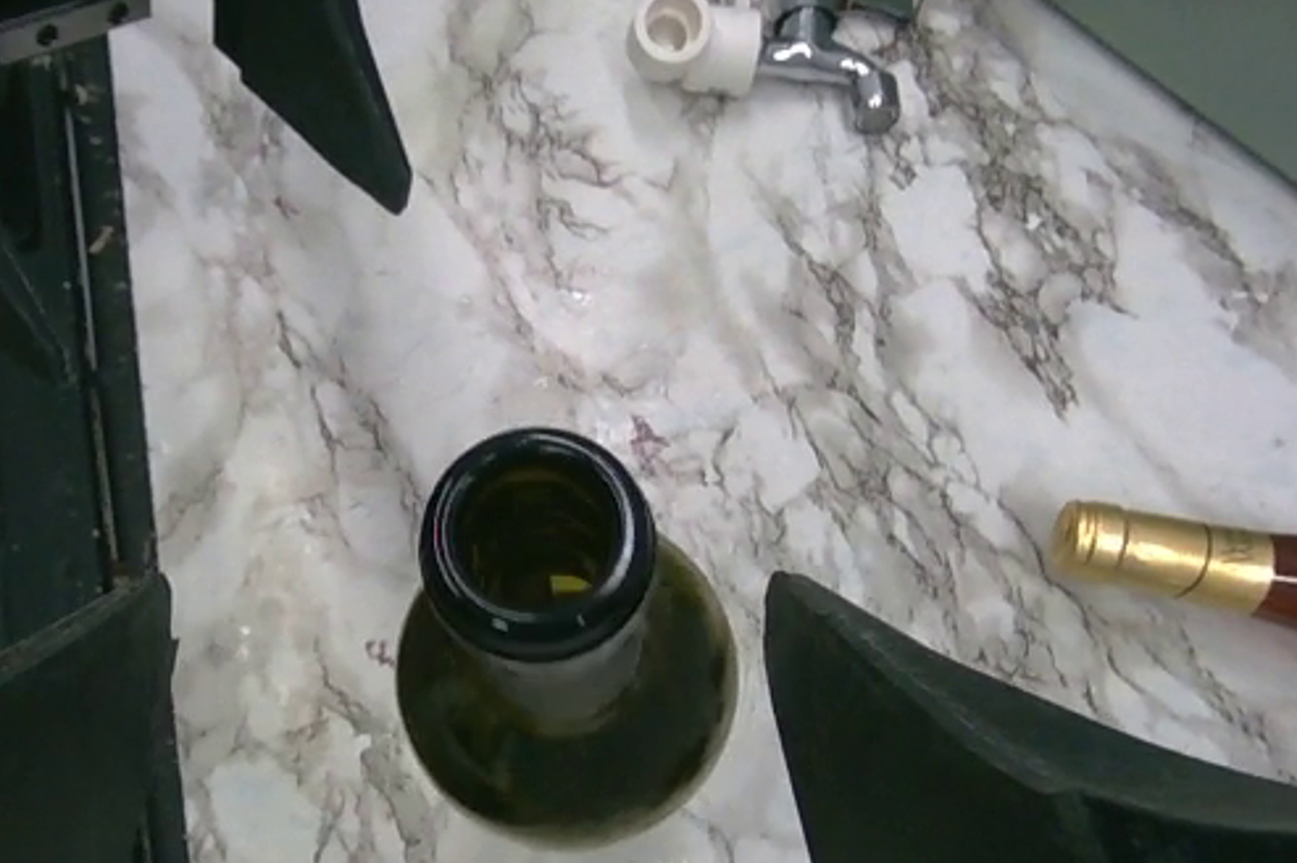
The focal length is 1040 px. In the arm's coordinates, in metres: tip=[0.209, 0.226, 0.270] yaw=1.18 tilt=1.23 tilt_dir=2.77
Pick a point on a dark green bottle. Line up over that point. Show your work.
Dark green bottle: at (564, 651)
Spot straight below the gripper: (465, 603)
Offset right in the image ≈ 0.014 m
Offset up in the image ≈ -0.013 m
Image right, in the arm's axes = (cos(yaw), sin(yaw)) = (cos(1.18), sin(1.18)) = (0.381, 0.925)
Image up, in the arm's axes = (-sin(yaw), cos(yaw)) = (-0.925, 0.381)
Move = offset right × image right + offset up × image up = 0.014 × (0.381, 0.925) + (-0.013) × (-0.925, 0.381) = (0.017, 0.008) m
Target = tip + move = (0.209, 0.226) + (0.017, 0.008) = (0.226, 0.234) m
Length of the move = √(0.017² + 0.008²) = 0.019 m
Lined up before the move (within 0.02 m)? 0.019 < 0.02, so yes
